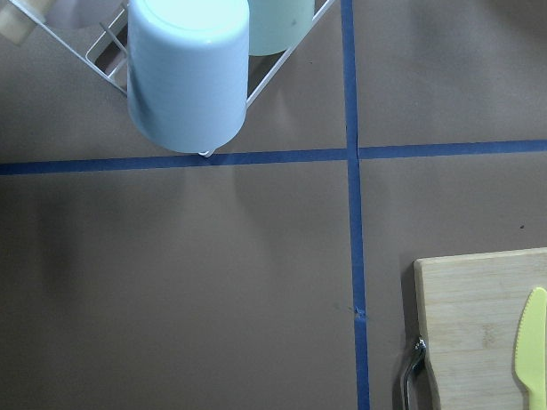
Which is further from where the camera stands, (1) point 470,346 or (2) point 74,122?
(2) point 74,122

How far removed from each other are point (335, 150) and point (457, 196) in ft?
0.35

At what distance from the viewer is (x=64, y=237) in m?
0.34

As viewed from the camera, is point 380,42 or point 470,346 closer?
point 470,346

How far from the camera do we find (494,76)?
34.2cm

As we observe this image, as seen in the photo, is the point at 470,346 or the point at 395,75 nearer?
the point at 470,346

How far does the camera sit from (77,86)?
34.7 cm

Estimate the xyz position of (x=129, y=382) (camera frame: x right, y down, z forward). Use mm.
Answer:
(-118, 145, 335)

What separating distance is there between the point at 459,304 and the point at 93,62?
1.164 ft

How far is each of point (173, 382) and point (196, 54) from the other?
262mm

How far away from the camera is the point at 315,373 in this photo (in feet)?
1.10

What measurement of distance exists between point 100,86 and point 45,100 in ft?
0.16

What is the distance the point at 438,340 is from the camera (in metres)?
0.32

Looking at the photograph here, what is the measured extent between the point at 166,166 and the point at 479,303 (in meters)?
0.27

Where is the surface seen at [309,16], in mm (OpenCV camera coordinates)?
(22, -116, 256)

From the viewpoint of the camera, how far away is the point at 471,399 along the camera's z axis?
0.32m

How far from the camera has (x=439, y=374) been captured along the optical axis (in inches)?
12.63

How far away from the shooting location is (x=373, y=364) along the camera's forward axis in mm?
335

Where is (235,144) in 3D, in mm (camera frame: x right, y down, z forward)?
(-32, -50, 344)

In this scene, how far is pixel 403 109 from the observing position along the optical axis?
13.49 inches

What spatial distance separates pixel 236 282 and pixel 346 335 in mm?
100
